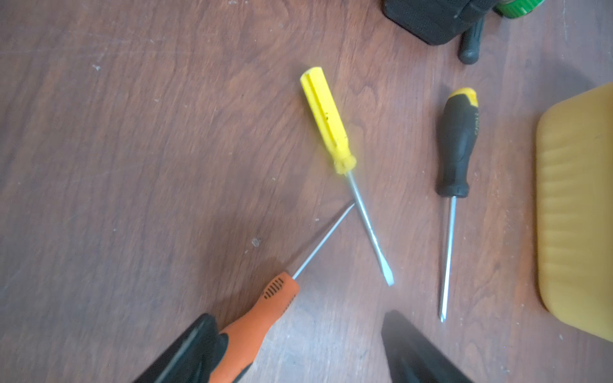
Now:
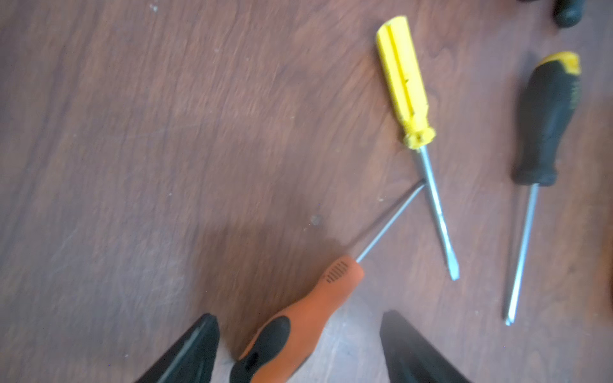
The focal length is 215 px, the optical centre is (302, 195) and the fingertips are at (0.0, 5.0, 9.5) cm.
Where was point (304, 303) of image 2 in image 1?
[243, 319]
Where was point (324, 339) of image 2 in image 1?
[269, 351]
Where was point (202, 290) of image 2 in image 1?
[148, 316]
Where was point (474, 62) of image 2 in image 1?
[394, 96]
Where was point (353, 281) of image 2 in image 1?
[289, 296]
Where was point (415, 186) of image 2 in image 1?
[347, 205]
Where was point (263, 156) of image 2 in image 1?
[203, 189]
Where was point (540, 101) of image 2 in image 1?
[452, 127]
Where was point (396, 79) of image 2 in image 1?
[318, 117]
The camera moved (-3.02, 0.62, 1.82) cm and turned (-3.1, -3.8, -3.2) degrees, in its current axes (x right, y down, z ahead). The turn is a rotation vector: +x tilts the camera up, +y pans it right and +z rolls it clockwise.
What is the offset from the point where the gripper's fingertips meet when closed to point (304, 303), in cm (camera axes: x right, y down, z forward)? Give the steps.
Same point in image 1: (243, 319)
Lens distortion: small
Without the rotation = (243, 319) rotated by (3.1, 3.8, 3.2) degrees = (253, 299)
Disparity in x = 253 - 304 = -51 px
Pixels from centre = 253 - 302 = -49 px
Depth = (focal length × move right - pixels from centre × move ahead) / disparity = (215 × (-3.02) - (-49) × 1.82) / (-51) = (-649.3 - (-89.18)) / (-51) = -560.12 / (-51) = 11.0 cm
Right of the camera ≈ 0.1 cm
Down from the camera ≈ 5.2 cm
From the fingertips = (right, down, depth) - fingertips = (0.1, 5.2, 11.0) - (0.0, 5.0, 9.5) = (0.1, 0.2, 1.5) cm
Between the fingers? maybe
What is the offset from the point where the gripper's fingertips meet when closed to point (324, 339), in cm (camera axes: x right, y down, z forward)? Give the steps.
Same point in image 1: (269, 351)
Lens distortion: small
Without the rotation = (269, 351) rotated by (3.1, 3.8, 3.2) degrees = (276, 331)
Disparity in x = 276 - 324 = -48 px
Pixels from centre = 276 - 302 = -26 px
Depth = (focal length × move right - pixels from centre × move ahead) / disparity = (215 × (-3.02) - (-26) × 1.82) / (-48) = (-649.3 - (-47.32)) / (-48) = -601.98 / (-48) = 12.5 cm
Right of the camera ≈ 1.3 cm
Down from the camera ≈ 7.8 cm
From the fingertips = (right, down, depth) - fingertips = (1.3, 7.8, 12.5) - (0.0, 5.0, 9.5) = (1.3, 2.8, 3.0) cm
Between the fingers? no
